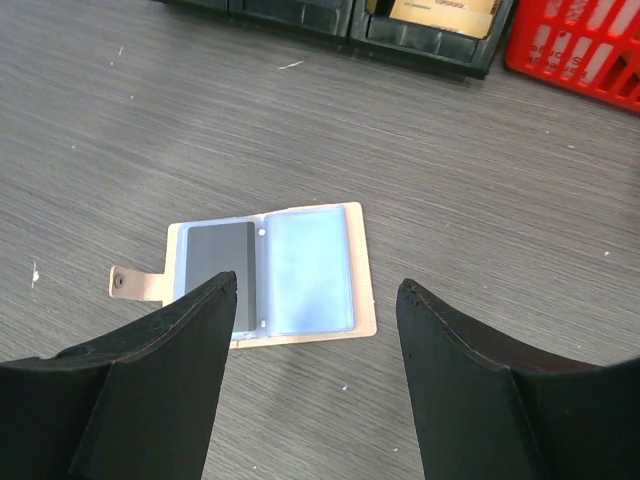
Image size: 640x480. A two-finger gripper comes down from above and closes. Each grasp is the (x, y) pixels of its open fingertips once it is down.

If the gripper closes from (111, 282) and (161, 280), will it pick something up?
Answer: Yes

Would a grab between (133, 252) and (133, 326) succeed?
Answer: Yes

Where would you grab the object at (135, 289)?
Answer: [[120, 258], [153, 317]]

